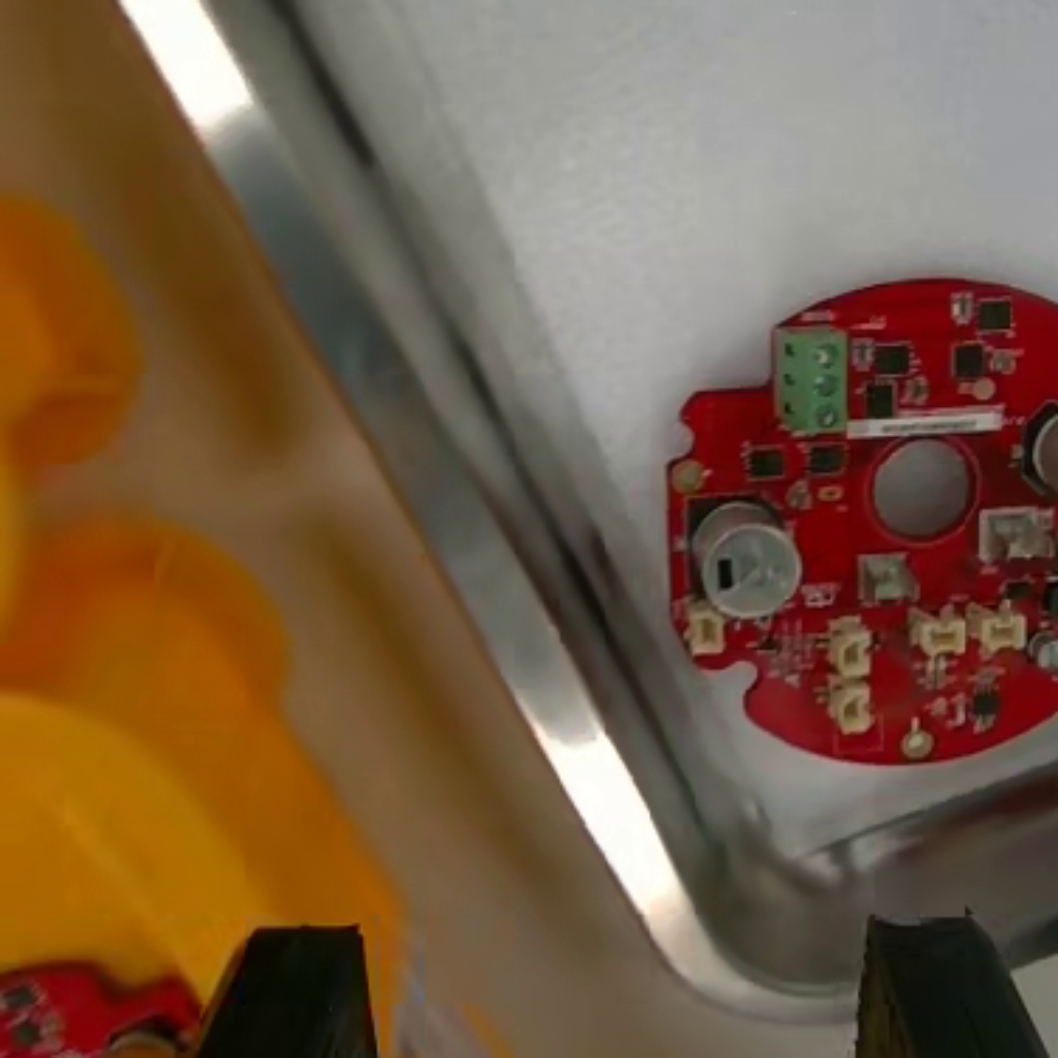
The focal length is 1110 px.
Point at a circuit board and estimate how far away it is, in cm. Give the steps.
Position in the image: (910, 524)
Opposite edges: (917, 282), (917, 761)
Size in pixels = 761 - 282 = 479 px
Physical size ≈ 9.0 cm
Distance from the camera = focal length × physical size / size in pixels = 1110 × 9.0 / 479 = 20.9 cm
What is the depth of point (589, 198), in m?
0.180
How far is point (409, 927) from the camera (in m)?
0.230
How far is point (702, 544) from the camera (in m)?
0.186
